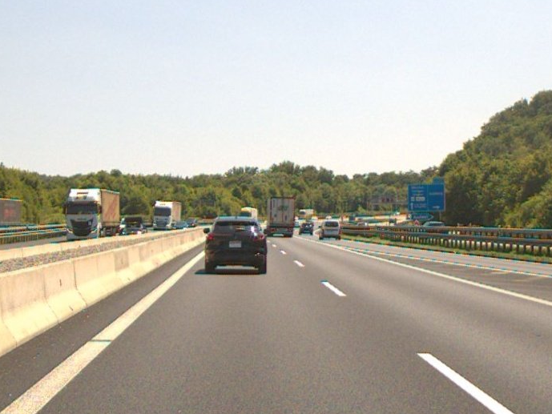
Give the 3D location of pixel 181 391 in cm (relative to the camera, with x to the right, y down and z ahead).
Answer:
(-84, 156, 1142)

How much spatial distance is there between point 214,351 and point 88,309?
284 inches

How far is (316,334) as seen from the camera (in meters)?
17.1

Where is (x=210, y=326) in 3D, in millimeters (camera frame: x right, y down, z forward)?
(-923, 1606, 18188)

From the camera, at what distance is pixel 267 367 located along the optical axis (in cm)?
1326

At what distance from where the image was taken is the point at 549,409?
10.4 metres

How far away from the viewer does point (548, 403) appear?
1083cm

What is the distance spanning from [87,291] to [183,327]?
5.32m

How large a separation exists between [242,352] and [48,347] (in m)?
2.30

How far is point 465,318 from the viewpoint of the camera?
20.3 metres

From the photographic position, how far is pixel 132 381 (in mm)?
12197

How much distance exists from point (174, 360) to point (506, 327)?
650 cm

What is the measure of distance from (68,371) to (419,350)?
4.45m

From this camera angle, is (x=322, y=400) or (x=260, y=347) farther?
(x=260, y=347)

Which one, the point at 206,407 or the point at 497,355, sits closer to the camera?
the point at 206,407

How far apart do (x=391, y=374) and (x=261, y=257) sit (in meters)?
23.0

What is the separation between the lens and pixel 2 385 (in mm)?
11772

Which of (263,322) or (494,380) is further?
(263,322)

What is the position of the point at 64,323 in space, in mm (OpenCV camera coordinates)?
(-3008, 1584, 18334)

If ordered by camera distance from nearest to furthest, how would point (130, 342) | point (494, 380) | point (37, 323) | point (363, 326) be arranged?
1. point (494, 380)
2. point (130, 342)
3. point (37, 323)
4. point (363, 326)

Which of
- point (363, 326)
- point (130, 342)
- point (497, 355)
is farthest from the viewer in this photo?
point (363, 326)

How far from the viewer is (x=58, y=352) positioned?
48.0 ft

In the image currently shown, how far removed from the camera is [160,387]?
38.0 ft
